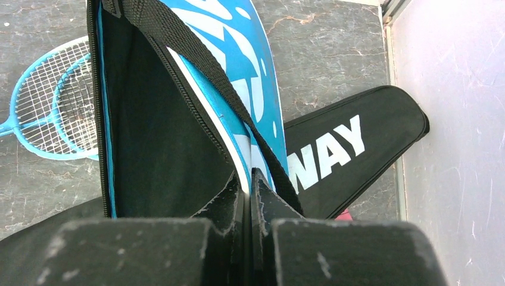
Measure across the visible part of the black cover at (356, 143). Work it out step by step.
True size ≈ 12.3 cm
Edges: (339, 101), (372, 182)
Size in the image = √((372 − 339)² + (182 − 101)²) = 87 px
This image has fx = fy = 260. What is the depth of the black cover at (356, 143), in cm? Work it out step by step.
Depth = focal length × true size / size in the image = 260 × 12.3 / 87 = 36.8 cm
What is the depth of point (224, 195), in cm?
10.0
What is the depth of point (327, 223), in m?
0.034
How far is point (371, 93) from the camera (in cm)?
38.2
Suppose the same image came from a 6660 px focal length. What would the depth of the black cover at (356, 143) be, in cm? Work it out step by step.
Depth = focal length × true size / size in the image = 6660 × 12.3 / 87 = 941.6 cm
